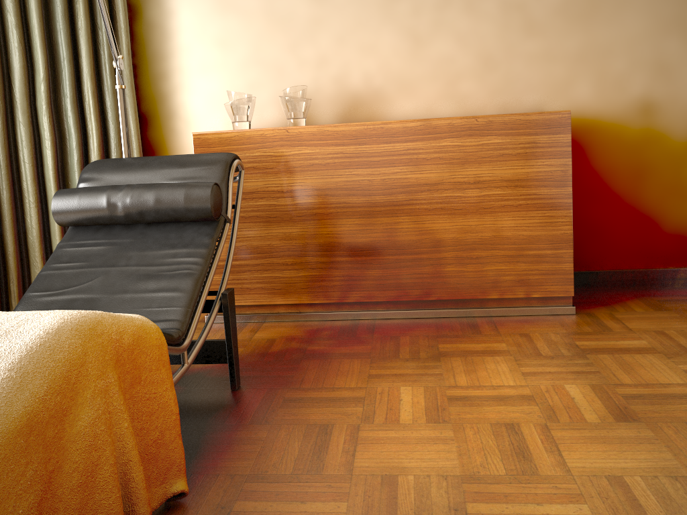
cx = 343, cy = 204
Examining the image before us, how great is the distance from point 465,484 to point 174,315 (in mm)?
889

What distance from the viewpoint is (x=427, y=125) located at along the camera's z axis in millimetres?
2595

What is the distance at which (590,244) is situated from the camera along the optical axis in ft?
9.86

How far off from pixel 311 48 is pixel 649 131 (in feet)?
5.69

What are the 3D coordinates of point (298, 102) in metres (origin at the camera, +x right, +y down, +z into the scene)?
(-0.21, -0.47, 2.73)

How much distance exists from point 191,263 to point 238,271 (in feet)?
2.93

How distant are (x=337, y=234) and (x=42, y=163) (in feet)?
4.63

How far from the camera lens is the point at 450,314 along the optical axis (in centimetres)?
268

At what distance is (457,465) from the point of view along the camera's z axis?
1462 mm

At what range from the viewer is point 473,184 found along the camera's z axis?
2600mm

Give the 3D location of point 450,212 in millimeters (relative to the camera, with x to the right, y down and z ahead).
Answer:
(473, 36, 2621)

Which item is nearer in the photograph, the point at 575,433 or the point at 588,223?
the point at 575,433

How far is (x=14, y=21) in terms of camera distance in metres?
2.62

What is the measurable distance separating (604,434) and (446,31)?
204cm

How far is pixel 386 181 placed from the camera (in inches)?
104

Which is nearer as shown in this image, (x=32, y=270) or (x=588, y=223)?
(x=32, y=270)

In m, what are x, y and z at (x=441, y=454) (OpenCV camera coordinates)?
(0.25, 0.64, 1.52)

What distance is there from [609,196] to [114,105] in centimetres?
249

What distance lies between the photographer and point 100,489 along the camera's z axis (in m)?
1.07

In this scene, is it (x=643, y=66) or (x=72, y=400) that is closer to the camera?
(x=72, y=400)

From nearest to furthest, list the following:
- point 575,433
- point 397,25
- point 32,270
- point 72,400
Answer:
1. point 72,400
2. point 575,433
3. point 32,270
4. point 397,25

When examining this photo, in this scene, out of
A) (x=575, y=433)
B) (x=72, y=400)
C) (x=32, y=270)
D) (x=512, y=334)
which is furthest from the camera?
(x=32, y=270)

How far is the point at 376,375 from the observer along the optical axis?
2.05 m
